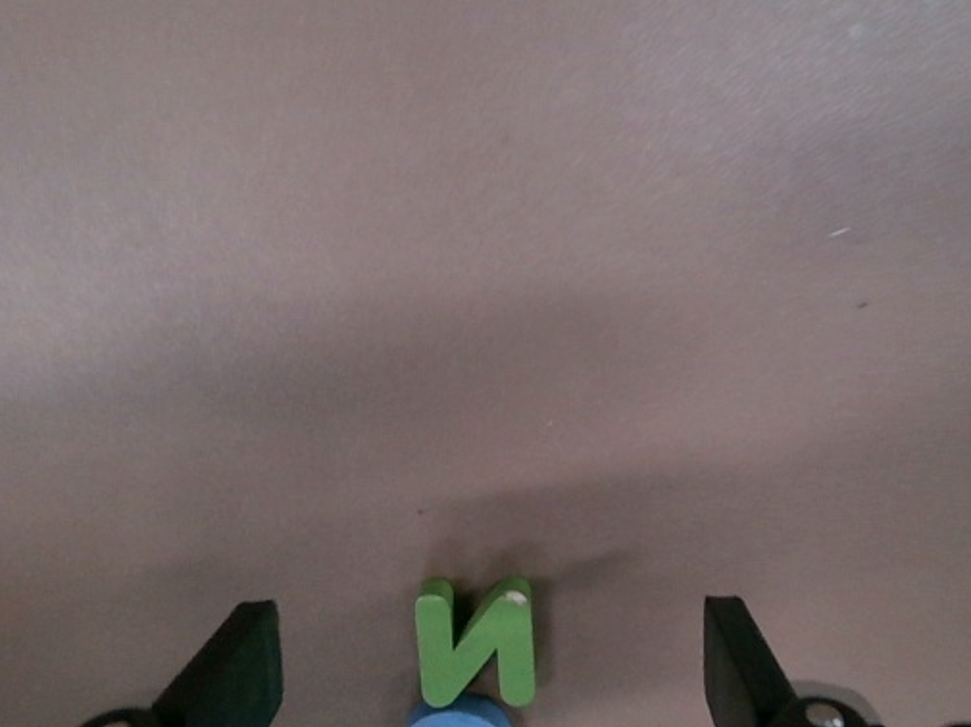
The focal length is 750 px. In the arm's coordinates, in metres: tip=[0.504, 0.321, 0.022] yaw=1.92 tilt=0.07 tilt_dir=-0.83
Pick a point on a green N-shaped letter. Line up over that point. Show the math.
Green N-shaped letter: at (500, 629)
Where the gripper would land: (505, 557)
Offset right in the picture ≈ -0.001 m
Offset up in the picture ≈ -0.015 m
Picture right, in the arm's axes = (cos(yaw), sin(yaw)) = (cos(1.92), sin(1.92)) = (-0.342, 0.940)
Picture up, in the arm's axes = (-sin(yaw), cos(yaw)) = (-0.940, -0.342)
Move = offset right × picture right + offset up × picture up = -0.001 × (-0.342, 0.940) + (-0.015) × (-0.940, -0.342) = (0.014, 0.004) m
New position = tip + move = (0.504, 0.321) + (0.014, 0.004) = (0.518, 0.325) m
Distance to move = √(0.014² + 0.004²) = 0.015 m
Lined up already (within 0.02 m)? 0.015 < 0.02, so yes
